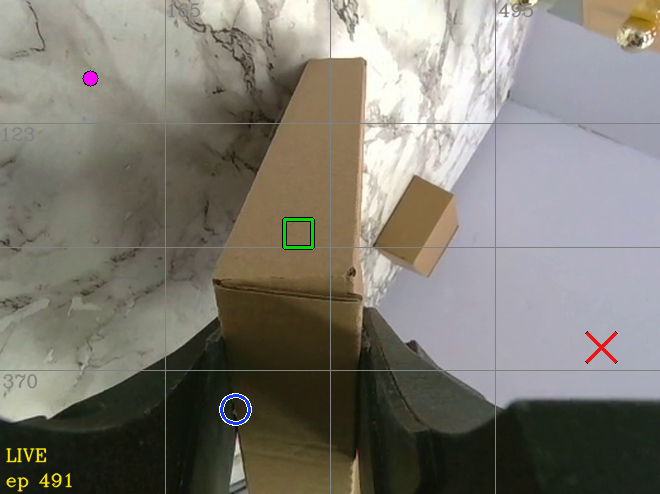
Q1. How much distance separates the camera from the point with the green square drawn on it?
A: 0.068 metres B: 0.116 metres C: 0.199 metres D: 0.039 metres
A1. B: 0.116 metres

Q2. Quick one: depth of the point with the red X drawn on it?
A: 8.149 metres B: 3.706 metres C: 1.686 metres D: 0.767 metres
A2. D: 0.767 metres

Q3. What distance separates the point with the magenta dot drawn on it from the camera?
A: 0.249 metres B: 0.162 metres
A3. B: 0.162 metres

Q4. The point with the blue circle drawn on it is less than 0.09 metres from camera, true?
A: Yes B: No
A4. B: No

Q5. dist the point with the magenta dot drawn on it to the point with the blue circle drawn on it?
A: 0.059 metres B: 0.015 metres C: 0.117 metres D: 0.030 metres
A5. C: 0.117 metres

